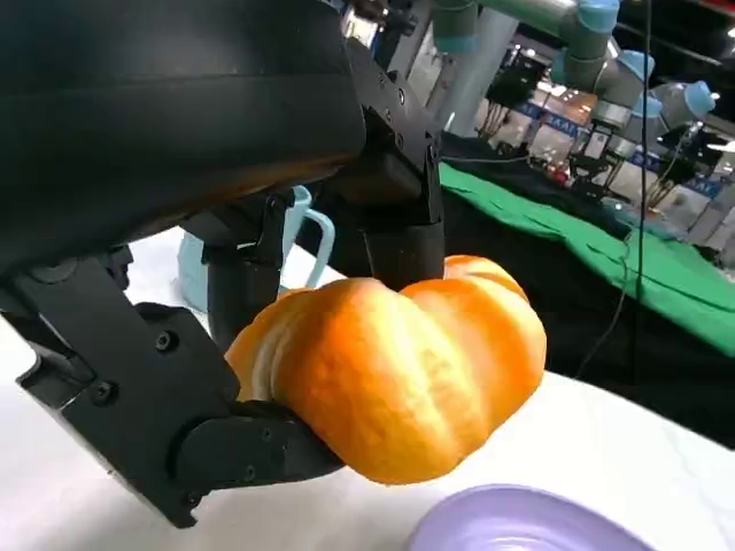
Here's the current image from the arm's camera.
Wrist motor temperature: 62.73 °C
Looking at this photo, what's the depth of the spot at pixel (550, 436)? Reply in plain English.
From the viewpoint of this photo, the spot at pixel (550, 436) is 34.3 cm away.
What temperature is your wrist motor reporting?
My wrist motor is reporting 62.73 °C.
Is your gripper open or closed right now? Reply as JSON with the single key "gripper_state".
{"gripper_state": "open"}
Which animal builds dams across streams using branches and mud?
Beavers build dams across streams using branches and mud.
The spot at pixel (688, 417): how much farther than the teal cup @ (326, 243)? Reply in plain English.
The spot at pixel (688, 417) sits deeper in the scene than the teal cup @ (326, 243), by 31.6 cm.
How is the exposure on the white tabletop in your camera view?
Bright, slightly overexposed.
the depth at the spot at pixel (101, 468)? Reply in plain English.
The spot at pixel (101, 468) appears at a camera distance of 18.6 cm.
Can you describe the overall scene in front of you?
My black gripper is holding a puffy, orange-brown item that looks like bread above a white table, with a purple dish below it and a light blue cup behind. In the background there are robot arms with pale blue joint covers, a green cloth over a dark surface, and a brightly lit indoor hall.
